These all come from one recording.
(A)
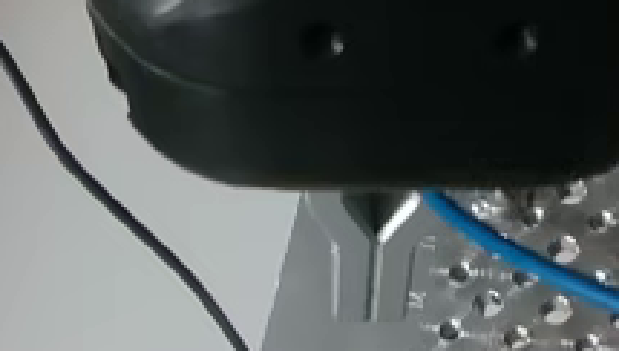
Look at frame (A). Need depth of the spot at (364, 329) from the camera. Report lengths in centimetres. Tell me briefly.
About 27.5 centimeters.
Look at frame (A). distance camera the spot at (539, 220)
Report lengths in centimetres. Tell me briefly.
Approximately 27.4 centimeters.
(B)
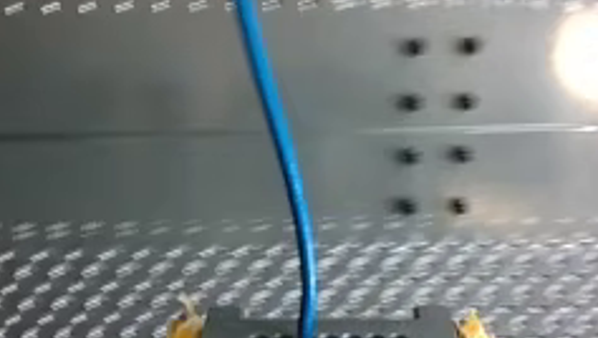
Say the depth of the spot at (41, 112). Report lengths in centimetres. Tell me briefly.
Roughly 44.0 centimeters from the viewpoint.
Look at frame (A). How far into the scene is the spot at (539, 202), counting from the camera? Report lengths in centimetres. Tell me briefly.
Looks like 27.7 centimeters.
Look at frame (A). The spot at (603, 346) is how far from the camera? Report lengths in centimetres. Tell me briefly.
I'd estimate 24.8 centimeters.
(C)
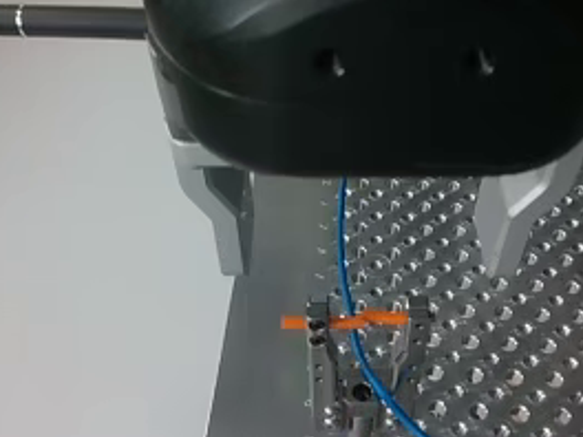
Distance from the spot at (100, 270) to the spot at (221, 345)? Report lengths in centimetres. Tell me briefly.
They're about 10.2 centimeters apart.
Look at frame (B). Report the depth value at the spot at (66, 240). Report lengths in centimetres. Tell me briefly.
Close to 45.4 centimeters.
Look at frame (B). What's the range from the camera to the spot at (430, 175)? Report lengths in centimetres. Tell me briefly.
Estimated at 44.2 centimeters.
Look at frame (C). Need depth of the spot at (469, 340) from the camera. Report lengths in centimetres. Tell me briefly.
Roughly 35.7 centimeters.
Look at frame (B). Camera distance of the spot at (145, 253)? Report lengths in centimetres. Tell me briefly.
Roughly 45.4 centimeters.
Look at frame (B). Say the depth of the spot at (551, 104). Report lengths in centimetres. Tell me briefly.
Approximately 43.3 centimeters.
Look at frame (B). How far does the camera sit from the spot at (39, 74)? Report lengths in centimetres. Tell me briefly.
Close to 43.6 centimeters.
